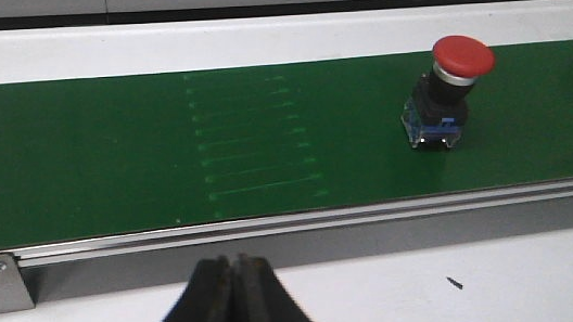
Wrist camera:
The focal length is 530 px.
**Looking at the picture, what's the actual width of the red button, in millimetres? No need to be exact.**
35 mm

